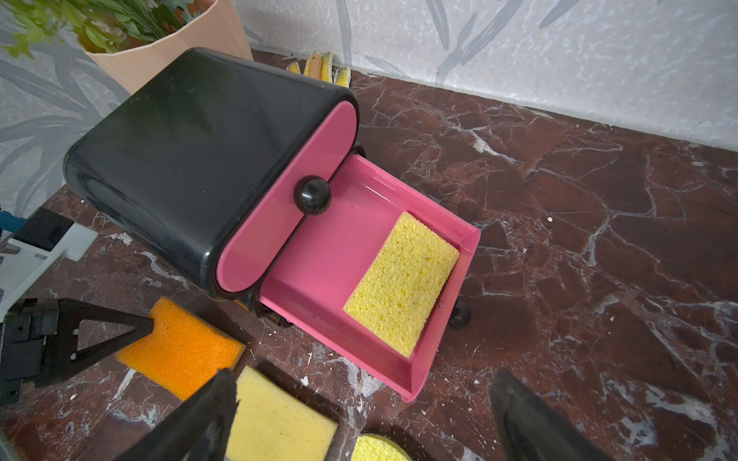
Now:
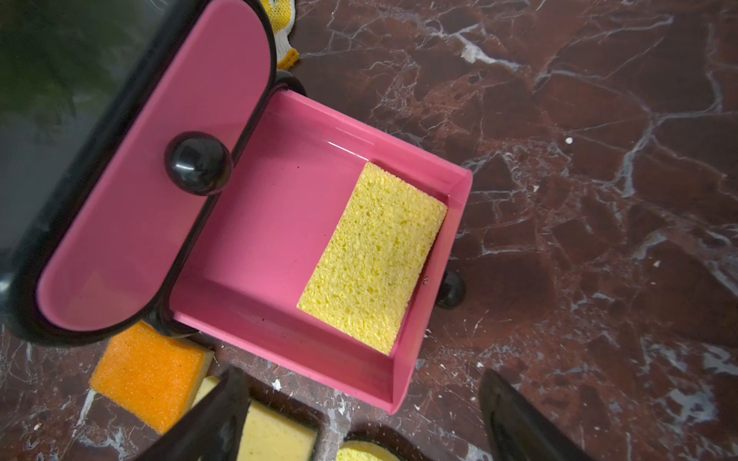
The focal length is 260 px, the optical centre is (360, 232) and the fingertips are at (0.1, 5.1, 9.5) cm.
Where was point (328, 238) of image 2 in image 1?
[371, 261]
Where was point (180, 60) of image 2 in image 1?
[318, 134]
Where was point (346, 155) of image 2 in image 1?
[388, 204]
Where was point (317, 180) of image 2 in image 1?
[365, 218]
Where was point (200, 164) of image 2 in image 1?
[315, 196]
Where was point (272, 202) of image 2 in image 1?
[331, 229]
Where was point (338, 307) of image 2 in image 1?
[374, 314]
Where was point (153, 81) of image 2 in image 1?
[302, 145]
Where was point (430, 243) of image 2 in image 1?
[446, 277]
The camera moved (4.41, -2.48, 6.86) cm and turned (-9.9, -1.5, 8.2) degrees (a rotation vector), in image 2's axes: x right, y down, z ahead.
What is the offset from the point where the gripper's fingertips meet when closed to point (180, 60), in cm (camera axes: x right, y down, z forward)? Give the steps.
Same point in image 1: (318, 134)
Lens distortion: small
Corrected for the turn = (318, 134) rotated by (9.9, 1.5, -8.2) degrees = (304, 87)
Parallax in x = 304 - 180 = 124 px
Pixels from centre = 304 - 360 = -56 px
Depth = (focal length * move right - pixels from centre * move ahead) / parallax = (260 * 4.41 - (-56) * 6.86) / 124 = (1146.6 - (-384.16)) / 124 = 1530.76 / 124 = 12.3 cm
Right of the camera ~ -8.5 cm
Down from the camera ~ -7.7 cm
Offset = (right, down, depth) - fingertips = (-8.5, -7.7, 12.3) - (0.1, 5.1, 9.5) = (-8.6, -12.8, 2.8) cm
Between the fingers? no
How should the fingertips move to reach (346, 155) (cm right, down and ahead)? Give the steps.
Same point in image 1: (388, 204)
Lens distortion: small
Corrected for the turn = (388, 204) rotated by (9.9, 1.5, -8.2) degrees = (388, 153)
Parallax in x = 388 - 346 = 42 px
Pixels from centre = 388 - 360 = 28 px
Depth = (focal length * move right - pixels from centre * move ahead) / parallax = (260 * 4.41 - 28 * 6.86) / 42 = (1146.6 - 192.08) / 42 = 954.52 / 42 = 22.7 cm
Right of the camera ~ -1.2 cm
Down from the camera ~ -6.3 cm
Offset = (right, down, depth) - fingertips = (-1.2, -6.3, 22.7) - (0.1, 5.1, 9.5) = (-1.3, -11.4, 13.2) cm
Between the fingers? no
